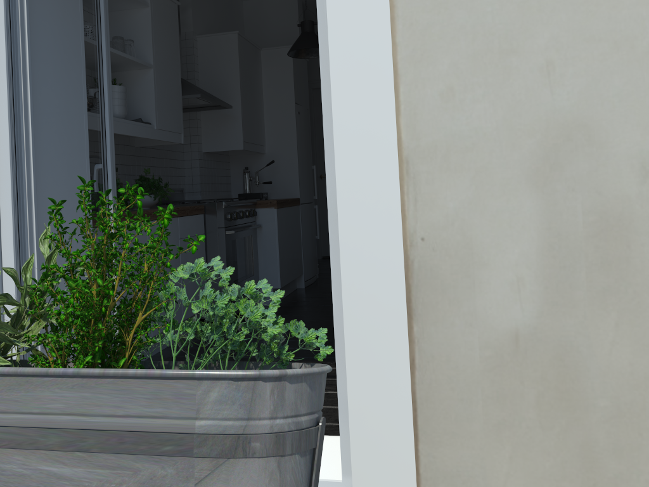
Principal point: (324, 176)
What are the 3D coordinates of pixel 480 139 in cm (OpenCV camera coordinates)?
(39, -9, 139)

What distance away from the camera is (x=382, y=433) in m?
1.53

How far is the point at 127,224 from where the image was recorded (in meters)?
0.61

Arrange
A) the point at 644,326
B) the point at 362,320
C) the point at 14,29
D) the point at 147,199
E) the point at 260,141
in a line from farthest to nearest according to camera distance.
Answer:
the point at 260,141, the point at 147,199, the point at 14,29, the point at 362,320, the point at 644,326

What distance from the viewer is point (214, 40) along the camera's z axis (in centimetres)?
494

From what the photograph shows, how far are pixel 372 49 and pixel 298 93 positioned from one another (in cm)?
411

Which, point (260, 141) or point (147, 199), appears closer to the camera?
point (147, 199)

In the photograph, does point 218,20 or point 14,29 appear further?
point 218,20

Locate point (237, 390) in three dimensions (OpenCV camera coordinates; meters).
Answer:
(-0.08, 0.19, 0.49)

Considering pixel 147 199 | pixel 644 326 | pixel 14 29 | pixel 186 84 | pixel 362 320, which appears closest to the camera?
pixel 644 326

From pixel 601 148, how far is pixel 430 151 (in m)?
0.40

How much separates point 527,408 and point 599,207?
0.52 meters

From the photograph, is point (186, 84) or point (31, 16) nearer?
point (186, 84)

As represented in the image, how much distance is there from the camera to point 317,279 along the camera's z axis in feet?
19.4

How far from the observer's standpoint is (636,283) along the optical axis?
1.32m

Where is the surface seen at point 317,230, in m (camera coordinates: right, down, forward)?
(-0.07, 0.57, 5.97)

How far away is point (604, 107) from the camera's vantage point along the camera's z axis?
134 centimetres

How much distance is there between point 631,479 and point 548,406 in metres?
0.24

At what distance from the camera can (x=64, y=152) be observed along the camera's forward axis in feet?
34.8

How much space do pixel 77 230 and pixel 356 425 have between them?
31.4 ft

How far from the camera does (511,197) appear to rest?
1.38m

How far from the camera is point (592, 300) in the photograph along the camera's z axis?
134 centimetres

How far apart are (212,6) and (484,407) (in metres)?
4.79
